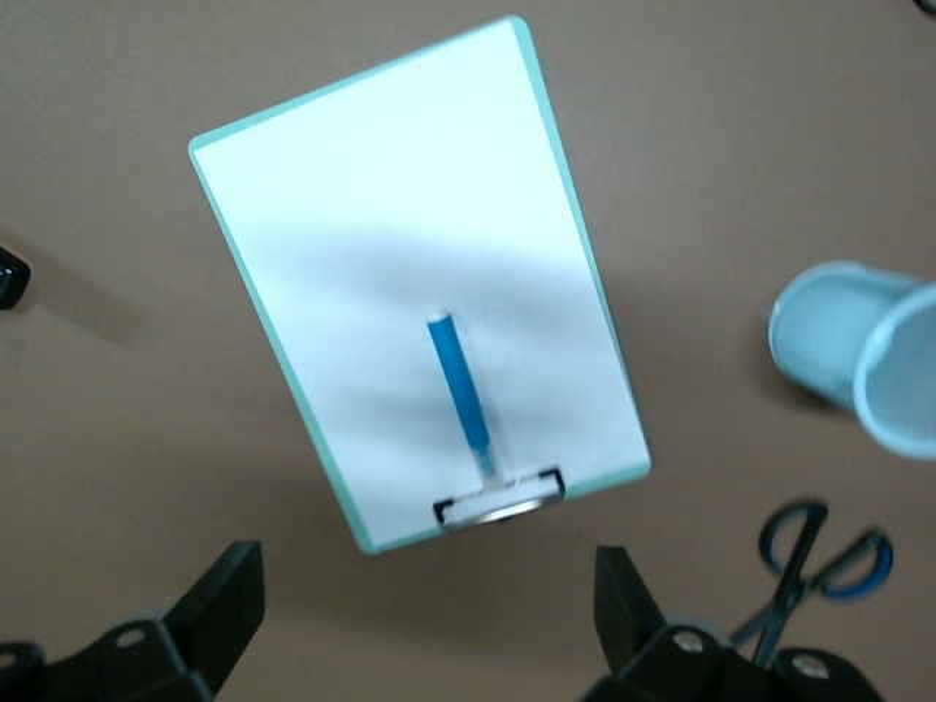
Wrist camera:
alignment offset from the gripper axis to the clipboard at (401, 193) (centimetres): left by 3, up by 14
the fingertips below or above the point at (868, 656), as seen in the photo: above
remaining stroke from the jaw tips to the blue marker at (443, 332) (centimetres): 21
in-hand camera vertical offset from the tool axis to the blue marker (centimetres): up by 5
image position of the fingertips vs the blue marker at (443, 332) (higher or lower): lower
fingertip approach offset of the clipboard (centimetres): 21
